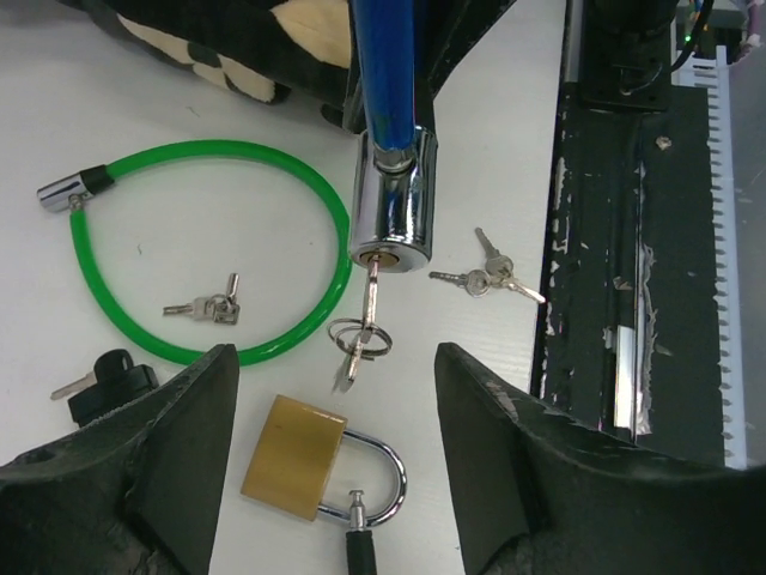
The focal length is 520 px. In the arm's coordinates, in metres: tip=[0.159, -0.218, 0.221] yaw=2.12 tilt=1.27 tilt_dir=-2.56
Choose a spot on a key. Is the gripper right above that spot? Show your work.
Key: at (498, 264)
Spot straight below the gripper: (375, 435)
Offset right in the image ≈ 0.094 m
Offset up in the image ≈ 0.119 m
Image right, in the arm's axes = (cos(yaw), sin(yaw)) = (cos(2.12), sin(2.12)) = (-0.522, 0.853)
Image up, in the arm's axes = (-sin(yaw), cos(yaw)) = (-0.853, -0.522)
Move = offset right × image right + offset up × image up = 0.094 × (-0.522, 0.853) + 0.119 × (-0.853, -0.522) = (-0.151, 0.018) m
Target = tip + move = (0.159, -0.218) + (-0.151, 0.018) = (0.008, -0.200) m
Length of the move = √((-0.151)² + 0.018²) = 0.152 m
Lined up (within 0.02 m)? 0.152 ≥ 0.02, so no
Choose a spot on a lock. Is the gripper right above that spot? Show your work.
Lock: at (304, 431)
Spot straight below the gripper: (375, 435)
Offset right in the image ≈ -0.046 m
Offset up in the image ≈ 0.002 m
Image right, in the arm's axes = (cos(yaw), sin(yaw)) = (cos(2.12), sin(2.12)) = (-0.522, 0.853)
Image up, in the arm's axes = (-sin(yaw), cos(yaw)) = (-0.853, -0.522)
Move = offset right × image right + offset up × image up = -0.046 × (-0.522, 0.853) + 0.002 × (-0.853, -0.522) = (0.022, -0.040) m
Target = tip + move = (0.159, -0.218) + (0.022, -0.040) = (0.181, -0.258) m
Length of the move = √(0.022² + (-0.040)²) = 0.046 m
Lined up (within 0.02 m)? 0.046 ≥ 0.02, so no
